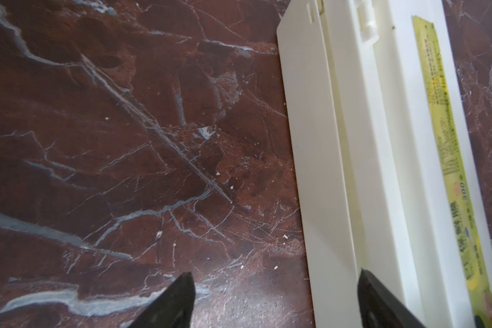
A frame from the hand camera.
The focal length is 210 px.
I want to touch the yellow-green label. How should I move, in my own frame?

Shift 10.0cm to the right, 9.0cm up and 8.9cm forward.

